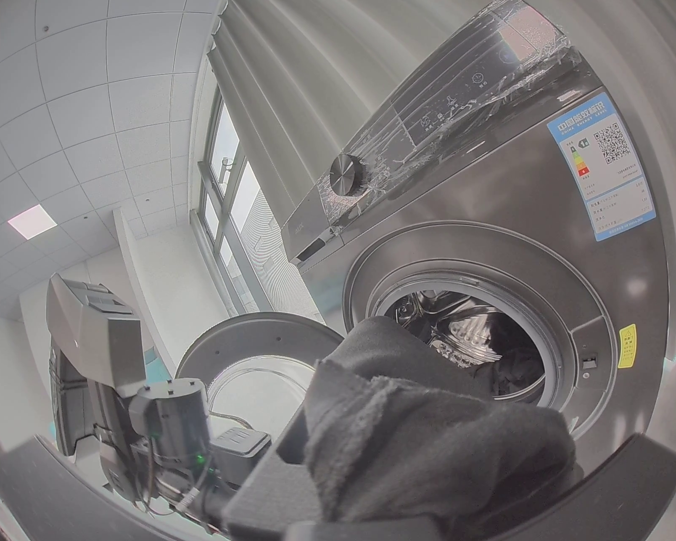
Query: If you measured from the camera, would the spot at pixel column 237, row 245 or the spot at pixel column 480, row 261 be closer?
Result: The spot at pixel column 480, row 261 is closer to the camera.
Query: Can you tell how far the spot at pixel column 227, row 217 is from the camera in m? Round it.
Result: Approximately 2.6 m.
Query: How far does the camera sit from the spot at pixel column 370, row 104 in m? Round it.
Result: 0.6 m from the camera.
Query: Can you tell me whether the spot at pixel column 209, row 189 or the spot at pixel column 442, row 329 is closer to the camera?
Result: That would be the spot at pixel column 442, row 329.
